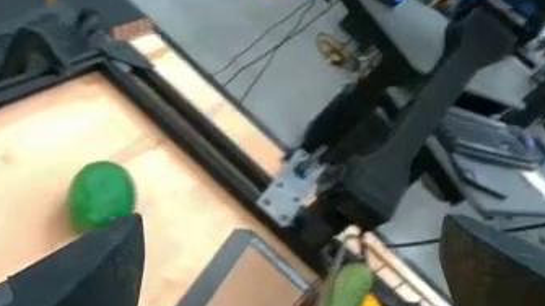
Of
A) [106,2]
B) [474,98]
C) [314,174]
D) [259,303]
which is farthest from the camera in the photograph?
[106,2]

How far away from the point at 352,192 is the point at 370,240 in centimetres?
21.4

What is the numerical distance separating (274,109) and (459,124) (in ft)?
5.426

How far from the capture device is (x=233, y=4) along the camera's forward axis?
11.083ft

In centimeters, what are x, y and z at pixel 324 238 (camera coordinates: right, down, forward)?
(6.6, 11.1, 69.1)

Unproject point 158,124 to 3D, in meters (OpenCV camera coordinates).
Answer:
(-0.153, -0.038, 0.700)

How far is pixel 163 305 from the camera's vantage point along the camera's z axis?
0.518 metres

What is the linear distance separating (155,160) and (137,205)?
0.085 meters

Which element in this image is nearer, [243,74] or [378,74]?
[378,74]

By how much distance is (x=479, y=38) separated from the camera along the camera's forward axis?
0.650 metres

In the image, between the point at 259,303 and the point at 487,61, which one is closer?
the point at 259,303

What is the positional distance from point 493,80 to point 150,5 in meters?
1.806

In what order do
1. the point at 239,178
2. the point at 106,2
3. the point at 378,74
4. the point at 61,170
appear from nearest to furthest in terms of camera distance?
the point at 61,170, the point at 239,178, the point at 378,74, the point at 106,2

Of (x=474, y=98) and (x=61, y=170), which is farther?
(x=474, y=98)

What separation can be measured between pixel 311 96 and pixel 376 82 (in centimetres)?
191.8

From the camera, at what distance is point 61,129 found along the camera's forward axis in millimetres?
585

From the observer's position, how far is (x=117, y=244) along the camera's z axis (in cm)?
8.9

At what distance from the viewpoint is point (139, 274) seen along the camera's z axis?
0.102m

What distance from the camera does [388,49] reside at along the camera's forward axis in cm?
124.6

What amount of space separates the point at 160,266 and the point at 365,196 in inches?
10.04

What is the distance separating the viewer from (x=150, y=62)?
75.1 cm

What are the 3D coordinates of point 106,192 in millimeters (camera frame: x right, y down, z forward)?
(-158, 38, 492)

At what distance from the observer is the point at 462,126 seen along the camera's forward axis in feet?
4.087
